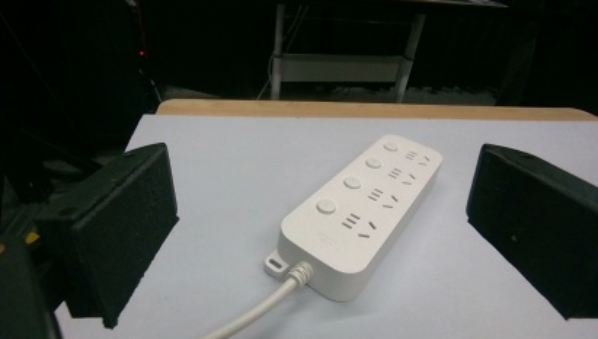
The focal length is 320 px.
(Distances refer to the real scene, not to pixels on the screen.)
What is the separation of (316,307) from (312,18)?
2.082 meters

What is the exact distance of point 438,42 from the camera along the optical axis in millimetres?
2462

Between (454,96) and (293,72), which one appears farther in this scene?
(454,96)

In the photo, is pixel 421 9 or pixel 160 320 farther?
pixel 421 9

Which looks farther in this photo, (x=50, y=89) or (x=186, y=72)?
(x=186, y=72)

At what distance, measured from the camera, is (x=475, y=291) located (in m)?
0.234

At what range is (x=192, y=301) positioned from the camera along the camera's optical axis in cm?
20.7

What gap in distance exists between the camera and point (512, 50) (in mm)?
1470

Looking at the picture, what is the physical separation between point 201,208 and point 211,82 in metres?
1.732

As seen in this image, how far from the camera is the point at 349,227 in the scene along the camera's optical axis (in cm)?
23.3

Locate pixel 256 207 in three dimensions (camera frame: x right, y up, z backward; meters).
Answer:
(-0.038, -0.034, -0.287)

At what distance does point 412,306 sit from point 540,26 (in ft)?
5.268

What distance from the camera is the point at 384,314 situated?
0.212 m

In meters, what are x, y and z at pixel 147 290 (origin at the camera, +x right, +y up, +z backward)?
(-0.102, -0.081, -0.211)

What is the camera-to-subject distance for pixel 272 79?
1743 millimetres

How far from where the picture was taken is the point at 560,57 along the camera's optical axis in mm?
1245

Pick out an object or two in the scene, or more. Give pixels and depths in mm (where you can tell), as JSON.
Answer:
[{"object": "cable", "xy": [252, 316]}, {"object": "power strip", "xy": [361, 213], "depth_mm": 249}]

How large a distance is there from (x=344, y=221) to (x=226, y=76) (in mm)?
1780
